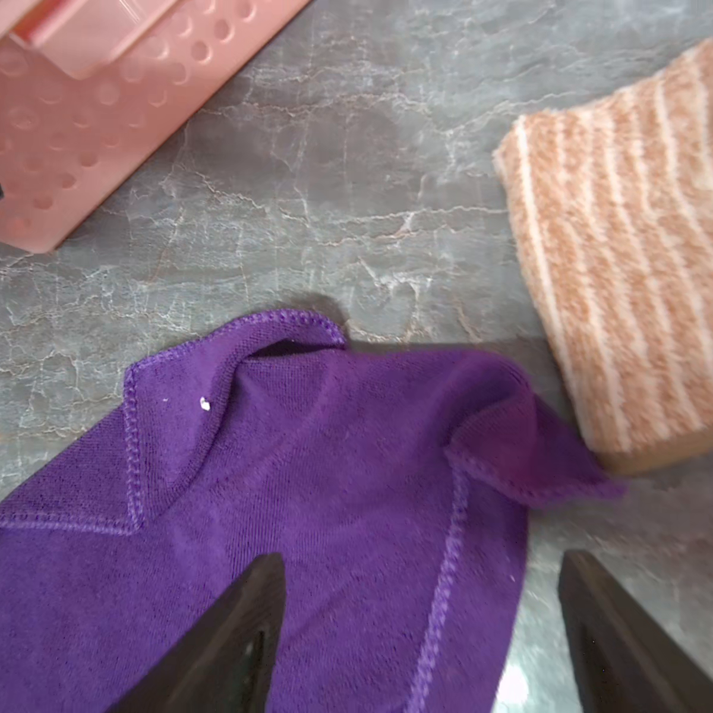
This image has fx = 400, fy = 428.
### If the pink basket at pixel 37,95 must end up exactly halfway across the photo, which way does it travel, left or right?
Right.

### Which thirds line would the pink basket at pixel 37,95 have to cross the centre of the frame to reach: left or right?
Right.

